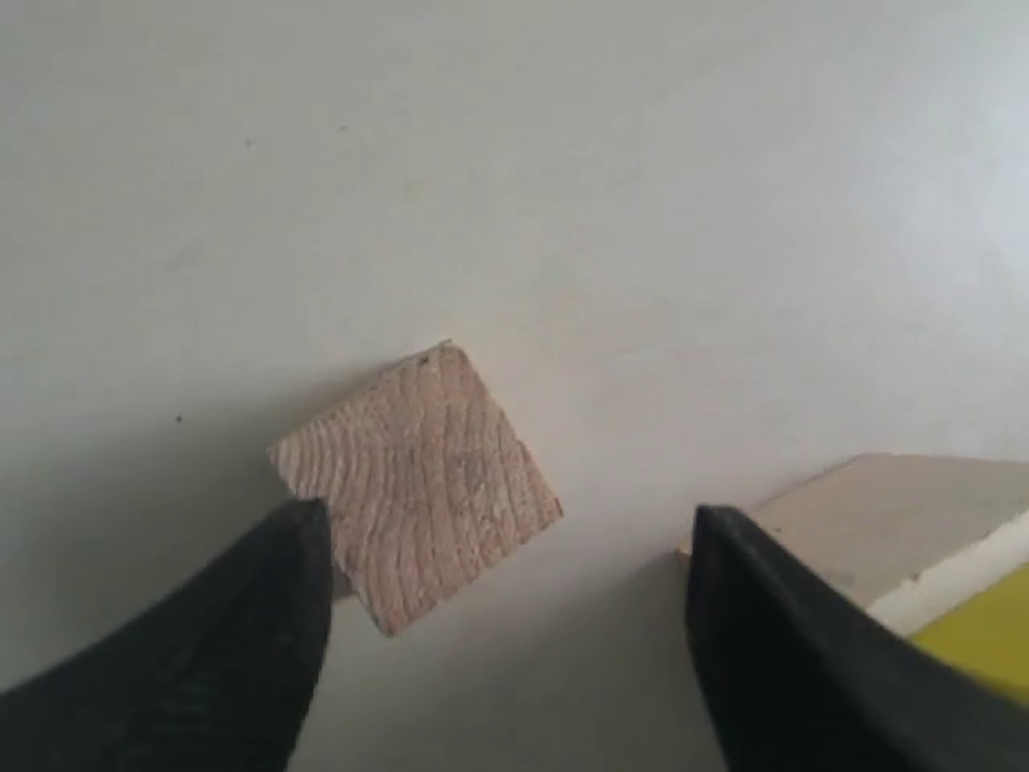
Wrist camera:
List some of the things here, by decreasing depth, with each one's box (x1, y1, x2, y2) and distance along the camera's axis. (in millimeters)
1. wooden block: [752, 454, 1029, 635], 191 mm
2. wooden block: [270, 344, 561, 635], 174 mm

